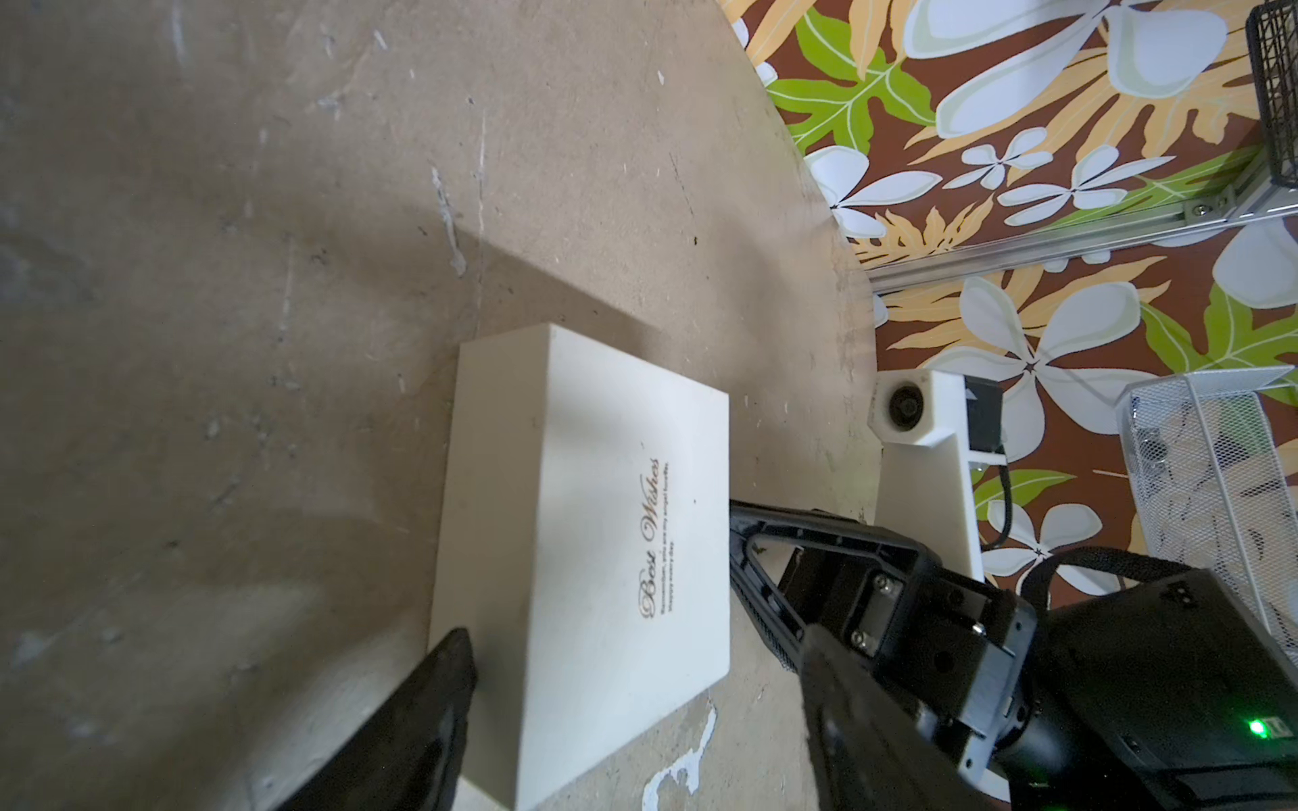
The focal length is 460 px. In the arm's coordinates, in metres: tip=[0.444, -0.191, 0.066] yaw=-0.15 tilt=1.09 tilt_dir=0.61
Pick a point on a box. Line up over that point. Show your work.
Box: pixel (583, 559)
Where the gripper would land: (592, 642)
Error right in the image: about -0.005 m
Error up in the image: about 0.017 m
Image right, in the arm's axes = (cos(yaw), sin(yaw)) = (cos(-0.15), sin(-0.15)) = (0.989, -0.149)
Image up, in the arm's axes = (-sin(yaw), cos(yaw)) = (0.149, 0.989)
Move = error right * image right + error up * image up = -0.005 * (0.989, -0.149) + 0.017 * (0.149, 0.989) = (-0.002, 0.018) m
Target = tip + move = (0.444, -0.191) + (-0.002, 0.018) = (0.442, -0.173) m
Length of the move = sqrt((-0.002)^2 + 0.018^2) = 0.018 m
Lined up before moving (within 0.02 m)? 0.018 < 0.02, so yes
